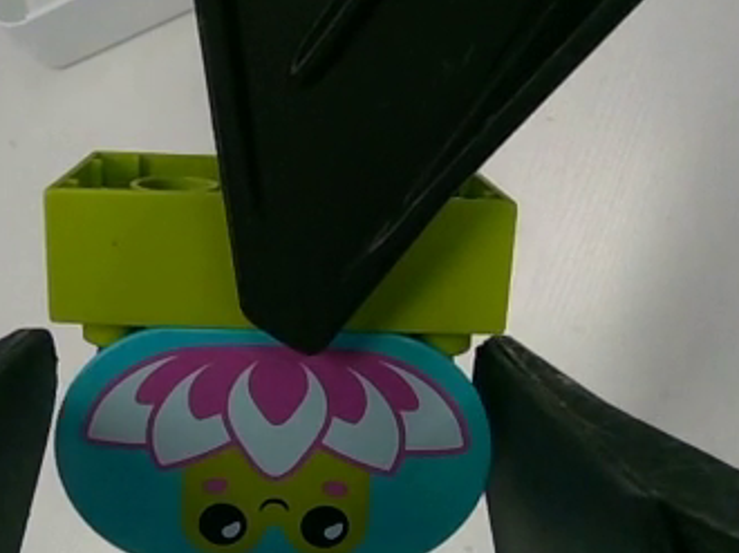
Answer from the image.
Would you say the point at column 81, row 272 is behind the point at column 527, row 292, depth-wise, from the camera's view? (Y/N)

N.

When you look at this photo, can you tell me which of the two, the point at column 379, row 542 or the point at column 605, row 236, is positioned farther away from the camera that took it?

The point at column 605, row 236.

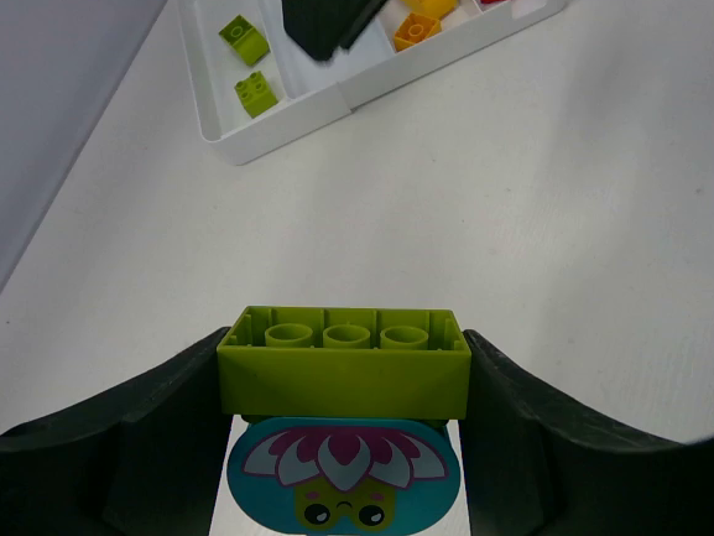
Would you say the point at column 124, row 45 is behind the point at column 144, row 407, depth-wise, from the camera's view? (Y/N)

Y.

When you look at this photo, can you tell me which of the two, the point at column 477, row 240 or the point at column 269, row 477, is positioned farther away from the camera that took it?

The point at column 477, row 240.

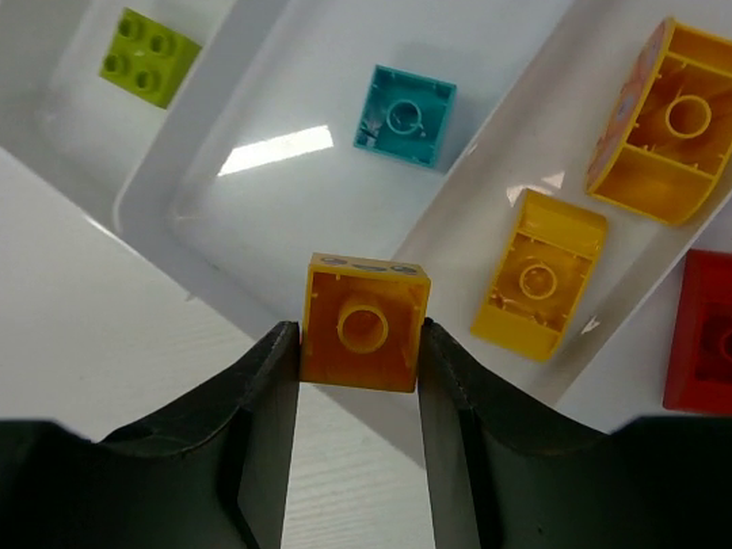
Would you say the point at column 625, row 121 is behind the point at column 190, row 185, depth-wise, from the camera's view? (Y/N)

N.

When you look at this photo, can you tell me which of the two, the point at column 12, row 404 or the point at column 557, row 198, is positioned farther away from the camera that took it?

The point at column 12, row 404.

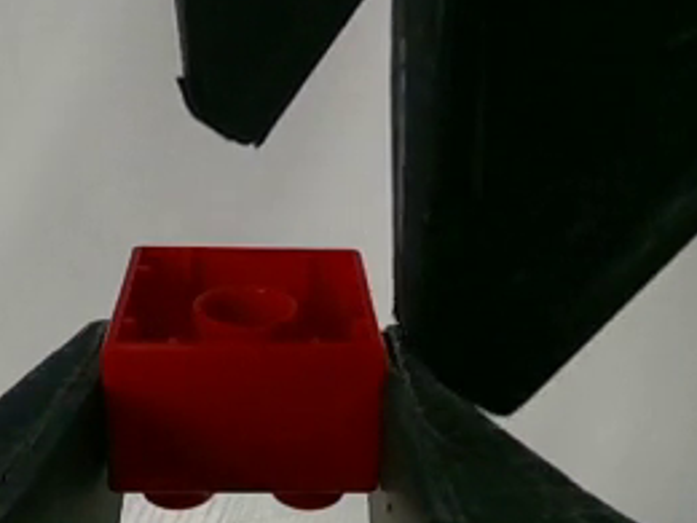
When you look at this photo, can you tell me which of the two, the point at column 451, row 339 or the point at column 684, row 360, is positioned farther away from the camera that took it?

The point at column 684, row 360.

